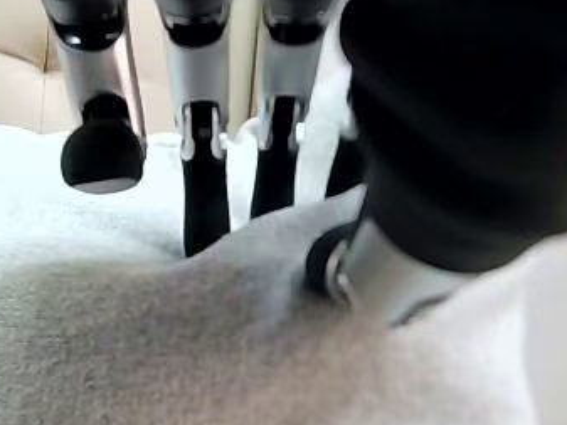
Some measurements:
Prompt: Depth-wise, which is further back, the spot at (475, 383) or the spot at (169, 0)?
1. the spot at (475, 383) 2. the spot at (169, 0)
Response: 1

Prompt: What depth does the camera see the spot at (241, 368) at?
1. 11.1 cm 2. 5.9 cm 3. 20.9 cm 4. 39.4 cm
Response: 1

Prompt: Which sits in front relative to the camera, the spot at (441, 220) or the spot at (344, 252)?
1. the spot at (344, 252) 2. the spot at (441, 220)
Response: 2

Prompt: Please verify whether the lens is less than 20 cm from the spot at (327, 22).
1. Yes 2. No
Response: 1

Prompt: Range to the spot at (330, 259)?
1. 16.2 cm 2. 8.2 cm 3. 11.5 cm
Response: 3

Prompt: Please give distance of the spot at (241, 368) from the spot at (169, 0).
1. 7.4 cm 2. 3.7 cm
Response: 1

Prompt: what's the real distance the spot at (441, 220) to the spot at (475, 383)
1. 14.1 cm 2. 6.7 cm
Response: 2

